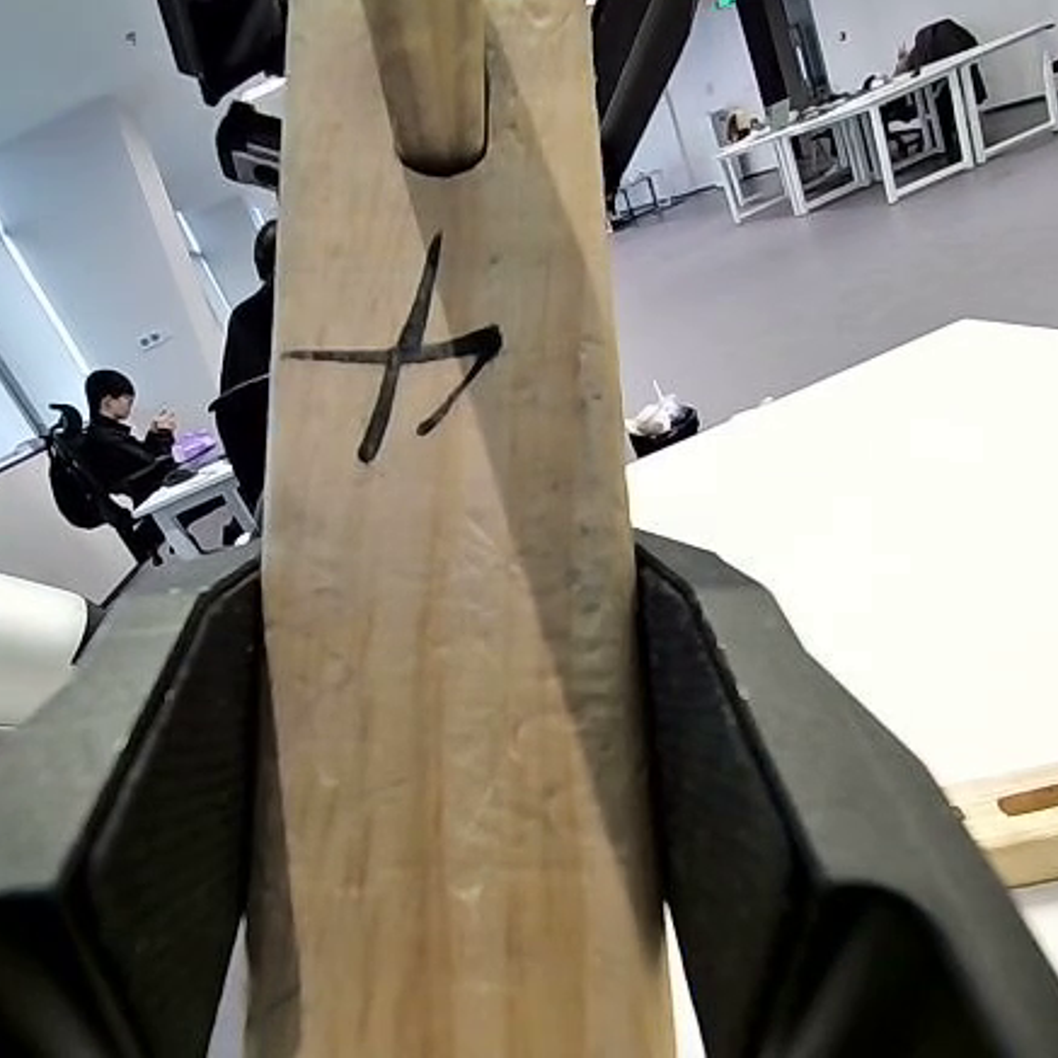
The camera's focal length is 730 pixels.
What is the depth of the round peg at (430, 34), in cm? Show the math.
Physical size: about 1.3 cm
Opposite edges: (370, 38), (486, 31)
Size in the image = sqrt((486 - 370)^2 + (38 - 31)^2) = 116 px
Distance = focal length * physical size / size in the image = 730 * 1.3 / 116 = 8.2 cm
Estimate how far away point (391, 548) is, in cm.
8.4
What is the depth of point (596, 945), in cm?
7.4
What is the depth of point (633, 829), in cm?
7.6
